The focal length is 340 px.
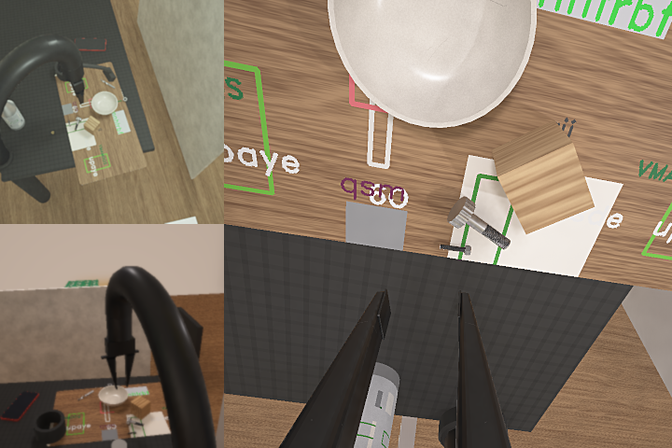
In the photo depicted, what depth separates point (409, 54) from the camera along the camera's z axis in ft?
0.688

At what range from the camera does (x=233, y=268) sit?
315 millimetres

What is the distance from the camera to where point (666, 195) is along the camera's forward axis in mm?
256

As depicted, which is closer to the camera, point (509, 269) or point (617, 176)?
point (617, 176)

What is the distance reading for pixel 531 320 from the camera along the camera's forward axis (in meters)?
0.338

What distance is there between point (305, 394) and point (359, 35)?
405mm

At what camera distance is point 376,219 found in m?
0.280

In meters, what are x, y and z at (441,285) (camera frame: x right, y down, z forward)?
(-0.005, 0.057, 0.317)

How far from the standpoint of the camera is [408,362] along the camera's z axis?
38.0 cm

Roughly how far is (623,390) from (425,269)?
6.093 ft

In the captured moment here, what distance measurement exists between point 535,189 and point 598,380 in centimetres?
179.4

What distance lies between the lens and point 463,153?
0.808ft

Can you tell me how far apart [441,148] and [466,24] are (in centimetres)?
8.0

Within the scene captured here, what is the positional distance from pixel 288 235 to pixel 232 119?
98mm

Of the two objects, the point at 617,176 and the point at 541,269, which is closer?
the point at 617,176

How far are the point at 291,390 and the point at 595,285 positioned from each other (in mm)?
370

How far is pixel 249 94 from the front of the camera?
0.232m

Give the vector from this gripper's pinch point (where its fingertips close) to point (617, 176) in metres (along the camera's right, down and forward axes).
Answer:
(0.140, -0.070, 0.103)

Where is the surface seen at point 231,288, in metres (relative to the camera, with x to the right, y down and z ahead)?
(-0.201, 0.061, 0.328)

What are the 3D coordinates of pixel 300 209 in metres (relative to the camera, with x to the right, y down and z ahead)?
(-0.118, -0.012, 0.278)

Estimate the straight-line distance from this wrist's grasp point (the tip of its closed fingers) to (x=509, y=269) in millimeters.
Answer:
171

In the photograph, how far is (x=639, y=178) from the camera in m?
0.250
